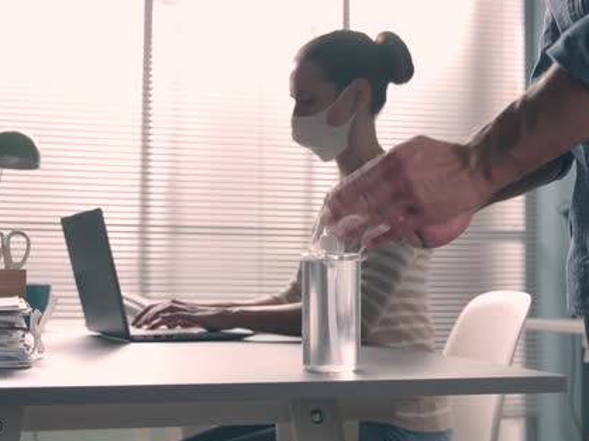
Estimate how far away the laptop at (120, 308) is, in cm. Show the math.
Endpoints: (63, 216), (215, 341)
True size ≈ 35.9 cm
Apparent size = √((215 − 63)² + (341 − 216)²) = 197 px
Focal length ≈ 900 px
Distance from the camera = focal length × true size ÷ apparent size = 900 × 35.9 ÷ 197 = 164.0 cm
